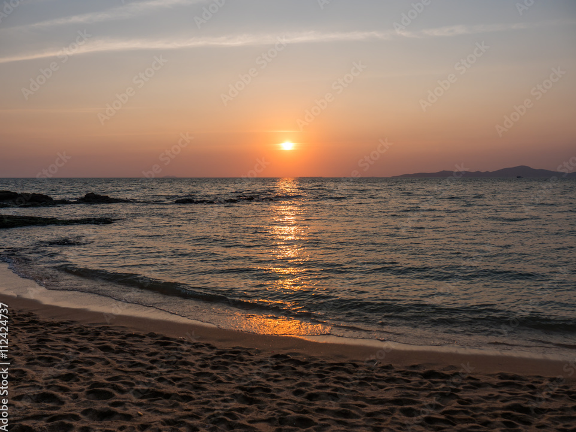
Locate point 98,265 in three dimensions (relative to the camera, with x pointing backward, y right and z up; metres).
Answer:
(-15.41, -8.00, -2.11)

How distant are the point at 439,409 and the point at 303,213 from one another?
34.0 m

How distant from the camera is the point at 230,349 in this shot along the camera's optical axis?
24.7 ft

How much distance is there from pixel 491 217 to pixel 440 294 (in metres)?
23.8

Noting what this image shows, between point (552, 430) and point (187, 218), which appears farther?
point (187, 218)

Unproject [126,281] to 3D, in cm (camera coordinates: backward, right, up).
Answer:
(-1312, -582, -237)

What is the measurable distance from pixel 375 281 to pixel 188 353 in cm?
733

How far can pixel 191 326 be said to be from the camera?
8.94m

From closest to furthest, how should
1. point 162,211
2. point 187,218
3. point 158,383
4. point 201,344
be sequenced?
point 158,383 < point 201,344 < point 187,218 < point 162,211

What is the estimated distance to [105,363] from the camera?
6.55m

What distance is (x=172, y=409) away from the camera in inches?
198

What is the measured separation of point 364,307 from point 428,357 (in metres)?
2.98

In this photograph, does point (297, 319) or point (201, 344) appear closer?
point (201, 344)

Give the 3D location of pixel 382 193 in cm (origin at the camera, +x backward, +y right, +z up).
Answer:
(-7178, 1876, 435)

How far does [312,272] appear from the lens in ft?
46.2

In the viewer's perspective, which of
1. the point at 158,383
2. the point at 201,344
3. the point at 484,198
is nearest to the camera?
the point at 158,383

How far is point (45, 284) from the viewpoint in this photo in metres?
12.9

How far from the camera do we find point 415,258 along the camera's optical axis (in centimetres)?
1584

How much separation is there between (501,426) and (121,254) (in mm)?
16960

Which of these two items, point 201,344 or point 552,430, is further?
point 201,344

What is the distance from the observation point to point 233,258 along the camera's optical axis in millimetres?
16545

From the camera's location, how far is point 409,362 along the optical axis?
704 centimetres

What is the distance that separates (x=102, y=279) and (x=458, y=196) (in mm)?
57321
